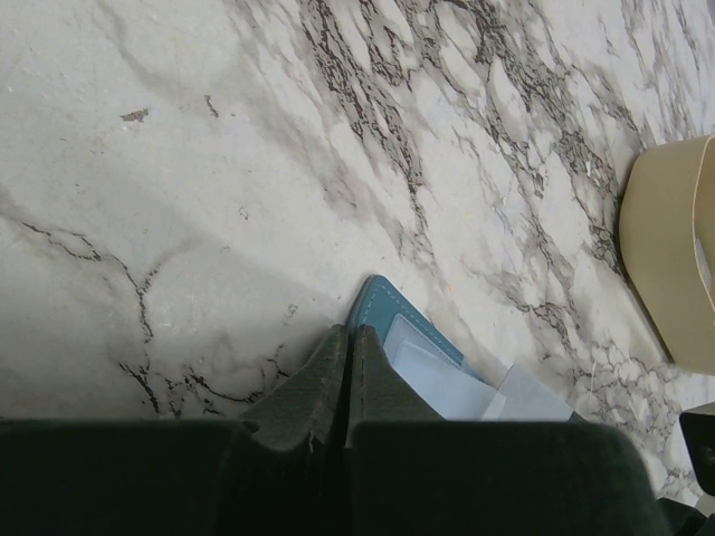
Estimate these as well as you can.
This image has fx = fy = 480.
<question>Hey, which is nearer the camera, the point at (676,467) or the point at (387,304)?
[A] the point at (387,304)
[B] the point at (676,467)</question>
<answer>A</answer>
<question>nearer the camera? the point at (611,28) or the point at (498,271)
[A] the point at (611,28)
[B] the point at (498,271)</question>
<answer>B</answer>
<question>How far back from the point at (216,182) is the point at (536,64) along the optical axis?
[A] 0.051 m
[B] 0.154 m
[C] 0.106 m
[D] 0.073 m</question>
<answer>C</answer>
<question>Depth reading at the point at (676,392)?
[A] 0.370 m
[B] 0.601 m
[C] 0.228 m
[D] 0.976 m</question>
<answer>A</answer>
